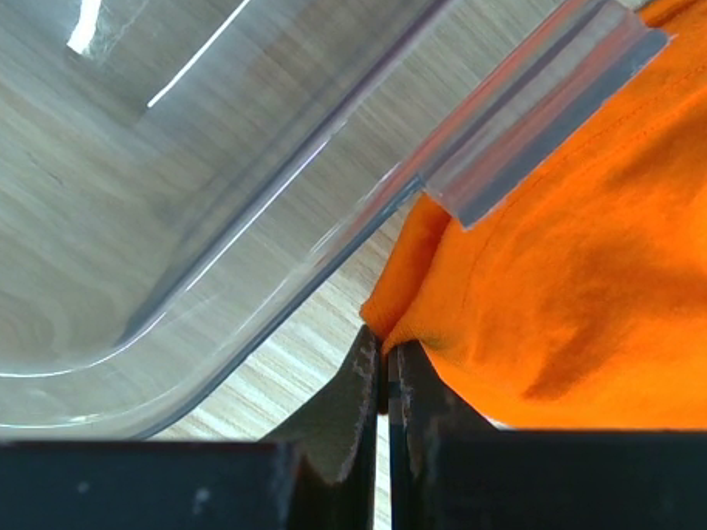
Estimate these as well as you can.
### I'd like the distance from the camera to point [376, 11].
I'd estimate 0.162 m.

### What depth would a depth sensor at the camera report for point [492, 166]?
Maybe 0.076 m.

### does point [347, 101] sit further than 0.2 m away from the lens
No.

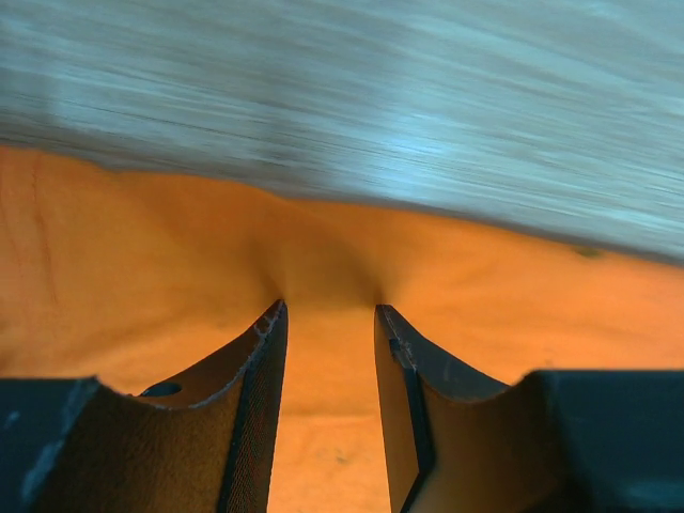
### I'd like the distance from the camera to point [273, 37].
I'd estimate 0.109 m.

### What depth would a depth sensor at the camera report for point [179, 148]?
Maybe 0.118 m.

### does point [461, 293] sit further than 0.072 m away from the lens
Yes.

